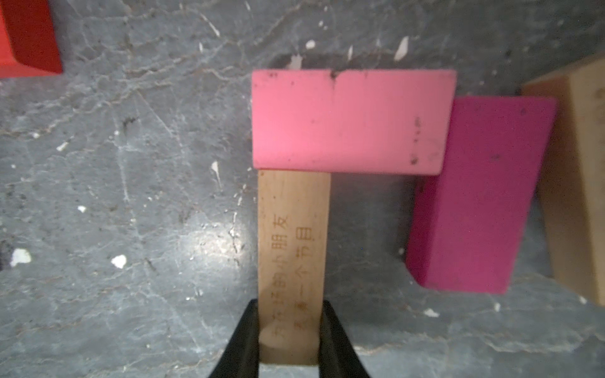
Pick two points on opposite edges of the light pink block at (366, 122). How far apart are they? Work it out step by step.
Actual span ≈ 6.0 cm
Edge pixels: (252, 122), (448, 122)
Apparent span = 448 - 252 = 196 px
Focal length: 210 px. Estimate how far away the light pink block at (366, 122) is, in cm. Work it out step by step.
Distance from the camera = focal length * actual span / apparent span = 210 * 6.0 / 196 = 6.4 cm
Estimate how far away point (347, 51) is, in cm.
7.5
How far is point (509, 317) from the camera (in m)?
0.09
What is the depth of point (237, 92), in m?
0.08
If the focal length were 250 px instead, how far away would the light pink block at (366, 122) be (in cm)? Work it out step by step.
Distance from the camera = focal length * actual span / apparent span = 250 * 6.0 / 196 = 7.7 cm
